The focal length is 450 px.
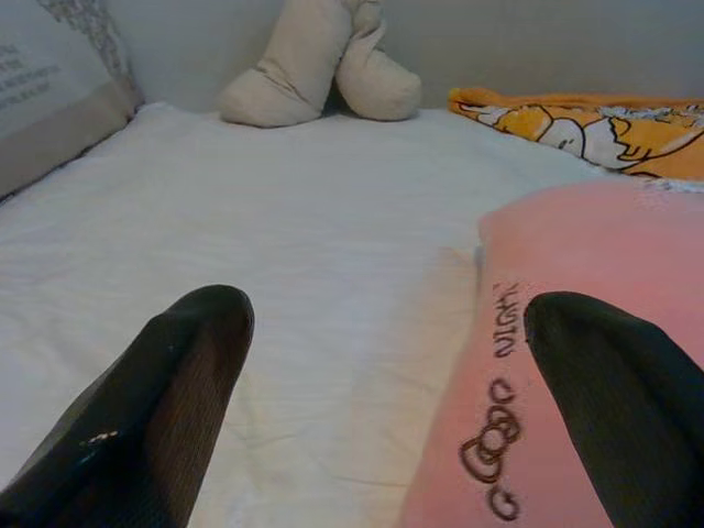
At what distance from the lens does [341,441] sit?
1.001 feet

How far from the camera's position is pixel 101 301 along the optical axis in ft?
1.440

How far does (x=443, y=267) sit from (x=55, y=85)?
755mm

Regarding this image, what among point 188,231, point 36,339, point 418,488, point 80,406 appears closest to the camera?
point 80,406

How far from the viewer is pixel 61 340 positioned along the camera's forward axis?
0.388 m

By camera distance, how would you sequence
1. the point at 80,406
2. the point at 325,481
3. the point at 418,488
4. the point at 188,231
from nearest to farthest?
1. the point at 80,406
2. the point at 418,488
3. the point at 325,481
4. the point at 188,231

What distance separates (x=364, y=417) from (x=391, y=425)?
2.0 centimetres

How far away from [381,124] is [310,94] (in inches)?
6.94

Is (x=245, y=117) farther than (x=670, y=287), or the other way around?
(x=245, y=117)

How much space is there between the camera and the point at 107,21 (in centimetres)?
102.3

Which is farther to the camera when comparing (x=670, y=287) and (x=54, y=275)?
(x=54, y=275)

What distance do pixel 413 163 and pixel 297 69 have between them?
38.9cm

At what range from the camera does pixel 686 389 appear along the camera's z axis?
6.3 cm

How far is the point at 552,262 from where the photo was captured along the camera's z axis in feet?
0.955

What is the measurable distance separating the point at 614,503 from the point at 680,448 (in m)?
0.020

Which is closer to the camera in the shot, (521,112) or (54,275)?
(54,275)

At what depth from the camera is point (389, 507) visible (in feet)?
0.880

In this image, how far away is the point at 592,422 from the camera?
8.1 centimetres

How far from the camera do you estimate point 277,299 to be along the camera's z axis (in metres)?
0.447

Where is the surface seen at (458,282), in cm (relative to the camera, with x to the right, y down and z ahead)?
(11.0, 1.7, 48.7)

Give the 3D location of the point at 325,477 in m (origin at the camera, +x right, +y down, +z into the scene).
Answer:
(-0.019, 0.132, 0.281)

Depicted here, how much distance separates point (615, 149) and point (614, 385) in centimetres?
91.3

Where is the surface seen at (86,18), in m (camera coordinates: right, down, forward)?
(-0.560, -0.516, 0.934)
